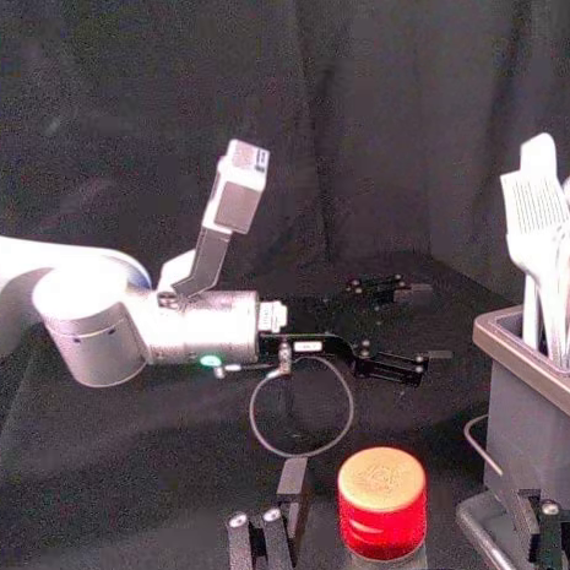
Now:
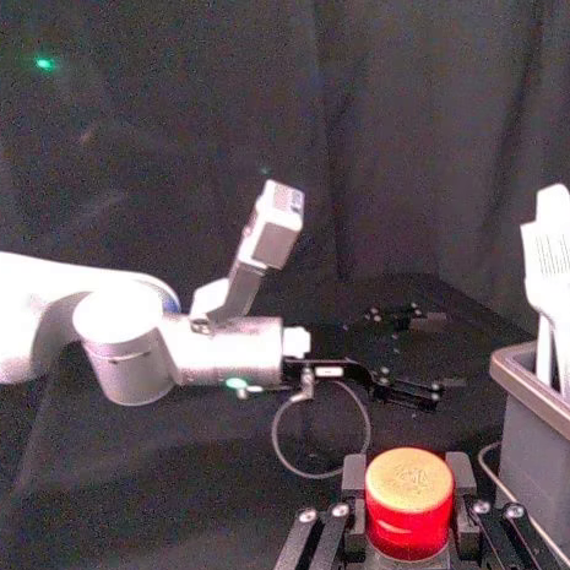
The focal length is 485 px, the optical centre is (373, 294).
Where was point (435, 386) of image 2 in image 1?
[419, 358]
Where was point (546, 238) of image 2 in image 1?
[527, 186]
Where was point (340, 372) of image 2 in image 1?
[319, 346]
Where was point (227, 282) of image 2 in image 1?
[194, 252]
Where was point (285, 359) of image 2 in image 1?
[260, 334]
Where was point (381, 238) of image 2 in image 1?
[370, 216]
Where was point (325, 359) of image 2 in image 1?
[303, 333]
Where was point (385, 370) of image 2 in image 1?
[366, 343]
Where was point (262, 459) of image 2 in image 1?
[243, 440]
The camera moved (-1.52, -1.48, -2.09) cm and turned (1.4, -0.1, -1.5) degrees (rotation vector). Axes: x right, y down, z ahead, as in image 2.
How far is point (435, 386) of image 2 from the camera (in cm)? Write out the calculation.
Match in image 1: (419, 358)
Lens distortion: small
With the camera's turn undone = (419, 358) rotated by (-1.4, 0.1, 1.5) degrees = (418, 371)
Parallax in x = 418 − 435 = -17 px
Pixels from centre = 418 − 373 = 45 px
Depth = (focal length × move right − pixels from centre × move ahead) ÷ parallax = (485 × (-1.52) − 45 × (-2.09)) ÷ (-17) = (-737.2 − (-94.05)) ÷ (-17) = -643.15 ÷ (-17) = 37.8 cm
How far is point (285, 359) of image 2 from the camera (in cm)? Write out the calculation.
Match in image 1: (260, 334)
Lens distortion: small
With the camera's turn undone = (260, 334) rotated by (-1.4, 0.1, 1.5) degrees = (259, 343)
Parallax in x = 259 − 285 = -26 px
Pixels from centre = 259 − 373 = -114 px
Depth = (focal length × move right − pixels from centre × move ahead) ÷ parallax = (485 × (-1.52) − (-114) × (-2.09)) ÷ (-26) = (-737.2 − 238.26) ÷ (-26) = -975.46 ÷ (-26) = 37.5 cm
